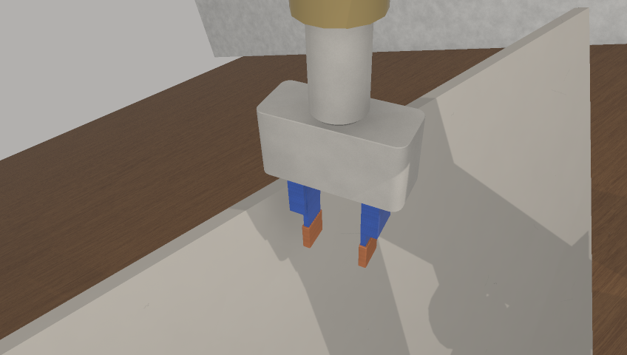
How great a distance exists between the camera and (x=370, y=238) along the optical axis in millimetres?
438

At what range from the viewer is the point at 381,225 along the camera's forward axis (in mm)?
413

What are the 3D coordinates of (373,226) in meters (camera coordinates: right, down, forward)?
(0.047, 0.039, 0.406)

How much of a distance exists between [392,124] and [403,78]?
9.448 ft

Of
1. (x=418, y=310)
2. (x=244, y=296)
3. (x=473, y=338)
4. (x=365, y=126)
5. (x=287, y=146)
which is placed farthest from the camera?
(x=473, y=338)

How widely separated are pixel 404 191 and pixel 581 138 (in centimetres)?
54.0

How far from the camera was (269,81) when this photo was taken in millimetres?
3832

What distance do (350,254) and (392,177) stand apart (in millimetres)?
208

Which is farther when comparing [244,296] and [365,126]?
[244,296]

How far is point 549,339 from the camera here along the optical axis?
87.9 cm

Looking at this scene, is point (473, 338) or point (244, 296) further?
point (473, 338)

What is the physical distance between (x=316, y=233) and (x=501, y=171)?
32.1 centimetres

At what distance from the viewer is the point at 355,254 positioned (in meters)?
0.55

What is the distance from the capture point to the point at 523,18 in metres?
3.00

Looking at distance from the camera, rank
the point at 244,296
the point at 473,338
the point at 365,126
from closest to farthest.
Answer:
the point at 365,126
the point at 244,296
the point at 473,338

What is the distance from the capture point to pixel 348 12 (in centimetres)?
29.0

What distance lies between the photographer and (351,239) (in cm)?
53.8

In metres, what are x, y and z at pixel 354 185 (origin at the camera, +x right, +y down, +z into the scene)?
(0.030, 0.006, 0.373)

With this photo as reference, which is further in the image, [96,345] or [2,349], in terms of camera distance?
[96,345]

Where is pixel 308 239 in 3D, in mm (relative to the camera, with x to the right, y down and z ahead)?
(-4, 55, 458)

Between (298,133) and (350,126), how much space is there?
39 millimetres

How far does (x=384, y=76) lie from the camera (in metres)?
3.26

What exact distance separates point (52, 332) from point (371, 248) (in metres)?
0.26
